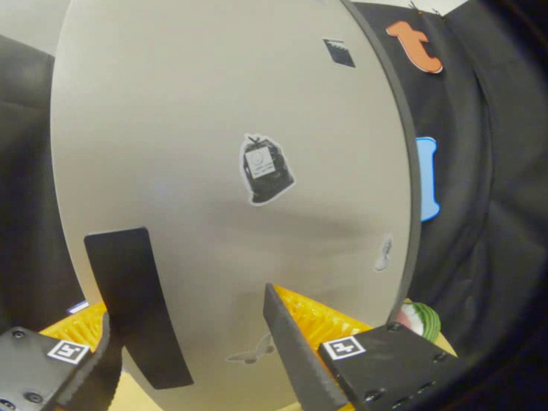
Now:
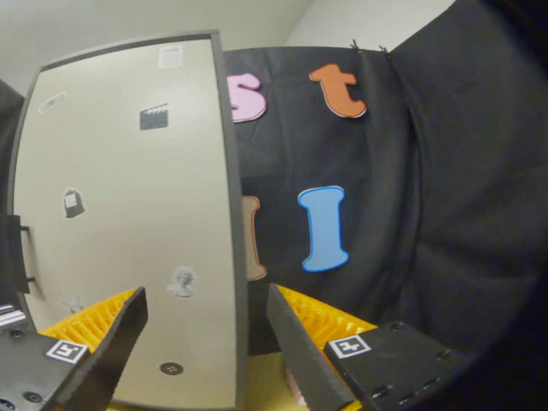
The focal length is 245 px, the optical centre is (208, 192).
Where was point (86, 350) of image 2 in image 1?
on the gripper
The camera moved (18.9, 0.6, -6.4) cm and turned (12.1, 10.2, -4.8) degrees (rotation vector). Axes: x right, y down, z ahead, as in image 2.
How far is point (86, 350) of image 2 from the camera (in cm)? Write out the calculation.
Match in image 1: it moves with the camera, so can't triangulate
Depth ≈ 6.8 cm
